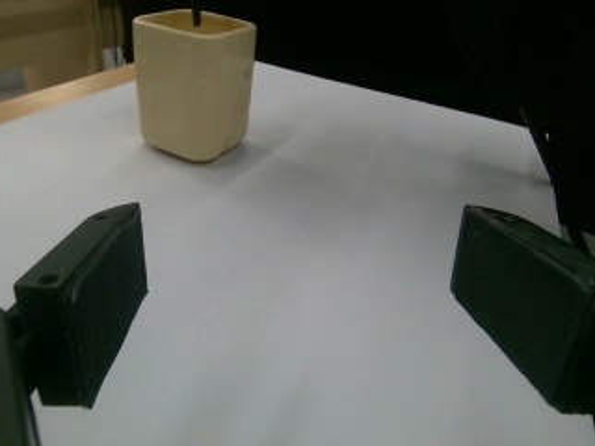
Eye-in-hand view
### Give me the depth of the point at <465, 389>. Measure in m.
approx. 0.218 m

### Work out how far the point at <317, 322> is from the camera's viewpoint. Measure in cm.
approx. 23.6 cm

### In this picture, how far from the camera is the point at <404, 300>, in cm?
approx. 26.2 cm

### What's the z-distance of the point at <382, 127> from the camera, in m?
approx. 0.479 m

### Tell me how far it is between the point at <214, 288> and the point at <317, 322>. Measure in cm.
approx. 6.4 cm

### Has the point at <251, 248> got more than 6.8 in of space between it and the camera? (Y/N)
Y

